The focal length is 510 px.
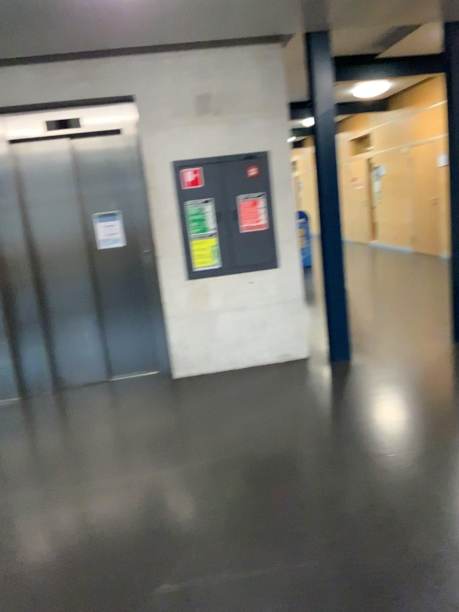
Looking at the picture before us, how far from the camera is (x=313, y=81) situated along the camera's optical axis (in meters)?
3.89

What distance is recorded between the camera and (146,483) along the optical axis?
2.73 m

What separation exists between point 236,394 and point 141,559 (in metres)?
1.75

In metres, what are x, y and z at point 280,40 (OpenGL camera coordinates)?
(0.39, 1.99, -3.94)

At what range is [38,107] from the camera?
3.95 metres

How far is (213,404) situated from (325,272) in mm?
1438

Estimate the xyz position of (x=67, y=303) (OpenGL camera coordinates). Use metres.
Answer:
(-1.38, -0.04, -4.37)

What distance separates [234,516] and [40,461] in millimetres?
1387

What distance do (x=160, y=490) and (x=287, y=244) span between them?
2.34m

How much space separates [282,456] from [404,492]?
69 cm

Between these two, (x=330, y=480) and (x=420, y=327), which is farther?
(x=420, y=327)

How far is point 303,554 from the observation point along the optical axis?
206cm

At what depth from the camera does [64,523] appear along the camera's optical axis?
245 cm

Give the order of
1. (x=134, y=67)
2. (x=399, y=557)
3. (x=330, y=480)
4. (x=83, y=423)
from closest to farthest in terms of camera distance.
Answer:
1. (x=399, y=557)
2. (x=330, y=480)
3. (x=83, y=423)
4. (x=134, y=67)

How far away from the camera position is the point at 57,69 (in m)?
3.83

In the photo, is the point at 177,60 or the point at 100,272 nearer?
the point at 177,60

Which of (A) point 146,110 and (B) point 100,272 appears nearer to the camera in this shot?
(A) point 146,110

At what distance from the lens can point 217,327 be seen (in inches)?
171

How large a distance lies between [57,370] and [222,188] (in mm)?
2114

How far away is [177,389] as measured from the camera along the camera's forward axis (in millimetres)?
4047

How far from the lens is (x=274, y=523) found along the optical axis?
227 cm

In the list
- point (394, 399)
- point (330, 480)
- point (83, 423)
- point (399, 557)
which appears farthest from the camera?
point (83, 423)

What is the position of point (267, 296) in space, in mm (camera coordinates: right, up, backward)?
(335, 24, -4355)
